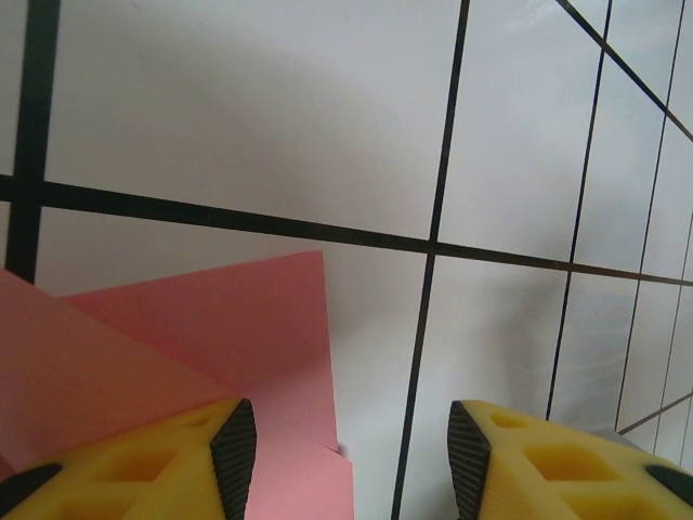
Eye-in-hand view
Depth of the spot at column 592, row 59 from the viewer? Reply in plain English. Looking through the camera, the spot at column 592, row 59 is about 18.4cm away.
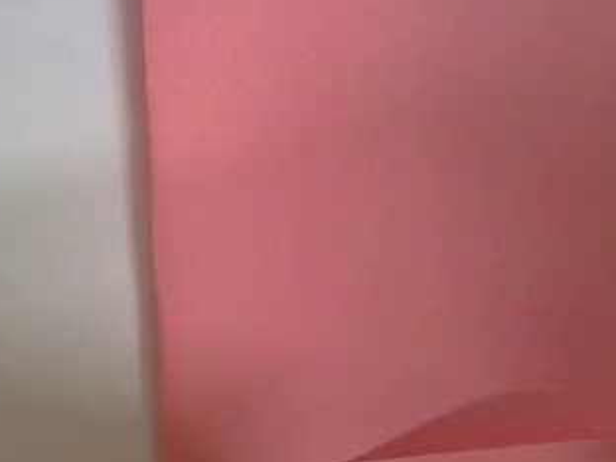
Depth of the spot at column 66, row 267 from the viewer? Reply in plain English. Looking through the camera, the spot at column 66, row 267 is about 8.7cm away.
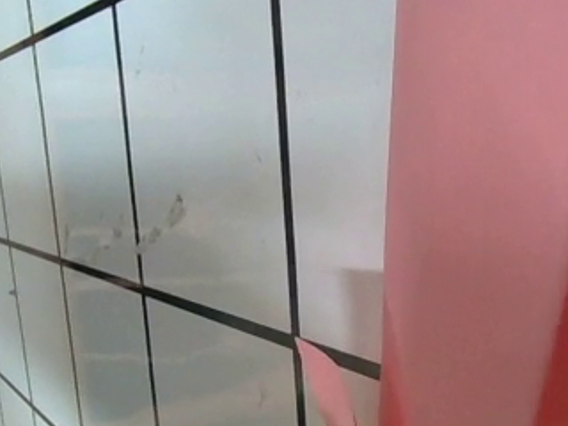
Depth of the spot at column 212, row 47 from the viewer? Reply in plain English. Looking through the camera, the spot at column 212, row 47 is about 19.6cm away.
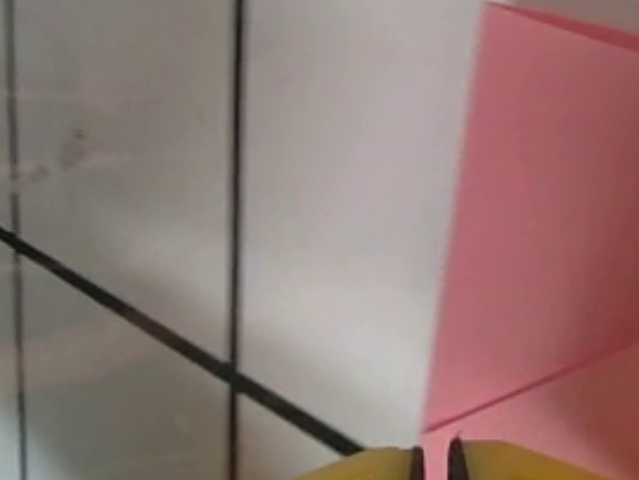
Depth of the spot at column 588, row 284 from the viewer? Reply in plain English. Looking through the camera, the spot at column 588, row 284 is about 10.0cm away.
